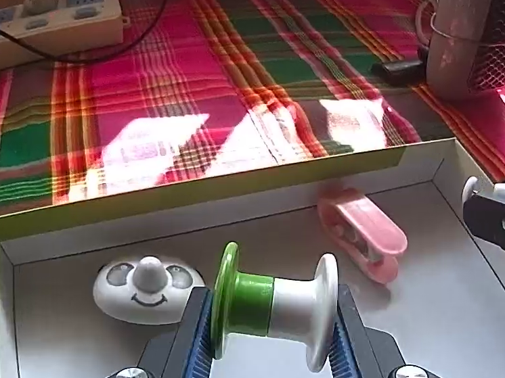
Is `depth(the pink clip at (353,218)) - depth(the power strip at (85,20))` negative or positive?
negative
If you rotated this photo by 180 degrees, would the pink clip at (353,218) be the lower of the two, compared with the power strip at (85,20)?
no
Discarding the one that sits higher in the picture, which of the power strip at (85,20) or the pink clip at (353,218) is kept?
the pink clip
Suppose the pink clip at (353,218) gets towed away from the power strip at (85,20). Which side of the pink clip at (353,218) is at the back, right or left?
left
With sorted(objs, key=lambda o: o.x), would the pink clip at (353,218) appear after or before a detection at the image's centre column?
after
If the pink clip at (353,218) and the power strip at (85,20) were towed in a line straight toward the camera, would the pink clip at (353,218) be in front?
yes
